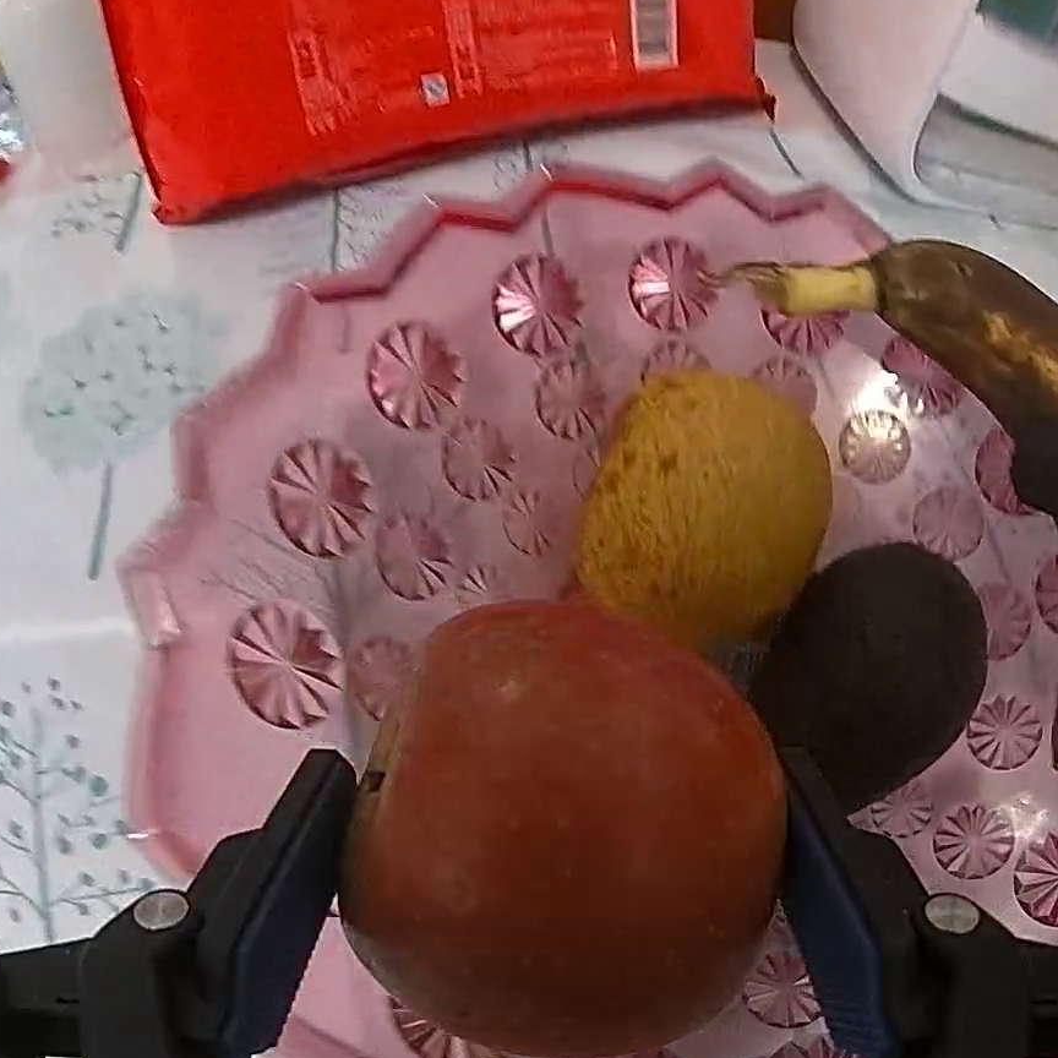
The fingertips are 7.0 centimetres off the table.
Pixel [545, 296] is 4.4 centimetres above the table.
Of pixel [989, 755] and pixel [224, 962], pixel [989, 755] is lower.
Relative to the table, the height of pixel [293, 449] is 5.3 centimetres.
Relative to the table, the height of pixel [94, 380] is 0.0 centimetres.
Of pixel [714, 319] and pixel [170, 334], pixel [714, 319] is higher.
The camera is 20.4 centimetres above the table.
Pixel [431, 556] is 2.2 centimetres above the table.
